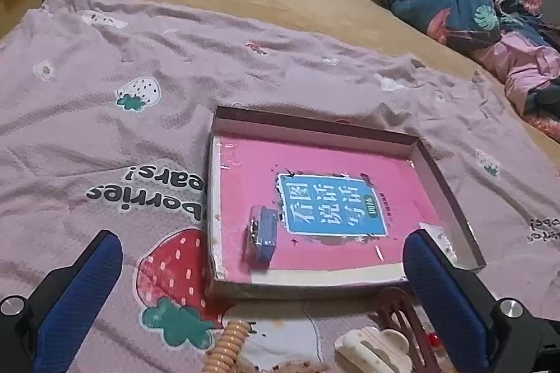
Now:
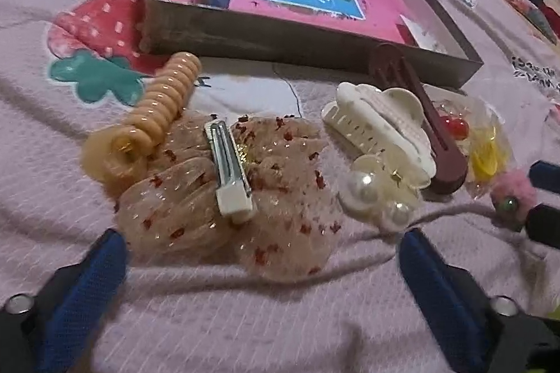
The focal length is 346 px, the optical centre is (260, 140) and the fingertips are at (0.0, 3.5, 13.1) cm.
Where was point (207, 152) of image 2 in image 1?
out of view
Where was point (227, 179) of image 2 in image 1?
out of view
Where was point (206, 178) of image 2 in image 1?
out of view
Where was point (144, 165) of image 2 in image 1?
out of view
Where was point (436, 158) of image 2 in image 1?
out of view
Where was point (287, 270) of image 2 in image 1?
out of view
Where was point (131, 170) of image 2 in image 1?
out of view
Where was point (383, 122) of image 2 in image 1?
[375, 358]
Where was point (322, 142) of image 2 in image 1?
[329, 372]
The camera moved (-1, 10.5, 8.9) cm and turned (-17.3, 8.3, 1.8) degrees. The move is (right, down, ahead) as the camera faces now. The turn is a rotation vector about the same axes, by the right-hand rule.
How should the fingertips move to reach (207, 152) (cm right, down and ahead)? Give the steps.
Match in image 1: out of view, so can't triangulate
Depth ~ 13.6 cm
Right of the camera = (x - centre x) * depth / focal length = (207 - 260) * 13.6 / 346 = -2.1 cm
Down from the camera = (y - centre y) * depth / focal length = (152 - 140) * 13.6 / 346 = 0.5 cm
Offset = (right, down, depth) - fingertips = (-2.1, 0.5, 13.6) - (0.0, 3.5, 13.1) = (-2.1, -3.0, 0.5) cm
Between the fingers? no
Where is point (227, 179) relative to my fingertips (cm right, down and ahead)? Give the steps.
Match in image 1: out of view, so can't triangulate
Depth ~ 12.6 cm
Right of the camera = (x - centre x) * depth / focal length = (227 - 260) * 12.6 / 346 = -1.2 cm
Down from the camera = (y - centre y) * depth / focal length = (179 - 140) * 12.6 / 346 = 1.4 cm
Offset = (right, down, depth) - fingertips = (-1.2, 1.4, 12.6) - (0.0, 3.5, 13.1) = (-1.2, -2.1, -0.5) cm
Between the fingers? no
